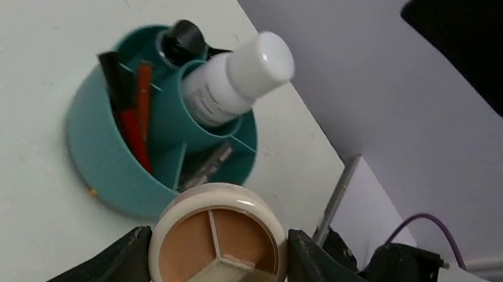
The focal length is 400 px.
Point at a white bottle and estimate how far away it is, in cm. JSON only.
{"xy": [224, 87], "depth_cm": 26.8}
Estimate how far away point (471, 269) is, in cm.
73.1
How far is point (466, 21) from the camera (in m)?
0.162
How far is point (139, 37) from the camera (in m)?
0.312
